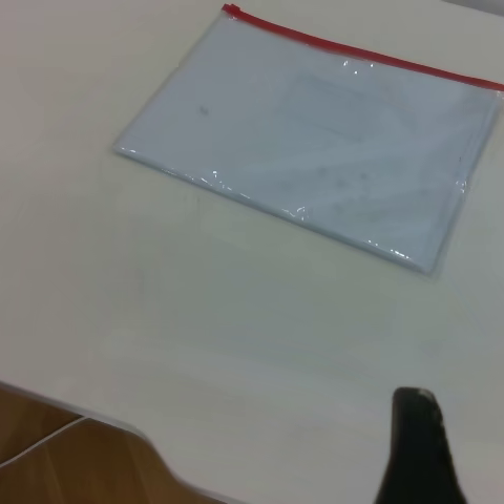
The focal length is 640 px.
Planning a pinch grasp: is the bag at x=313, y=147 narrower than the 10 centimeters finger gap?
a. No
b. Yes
a. No
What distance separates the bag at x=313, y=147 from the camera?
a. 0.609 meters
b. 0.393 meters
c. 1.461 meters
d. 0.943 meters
a. 0.609 meters
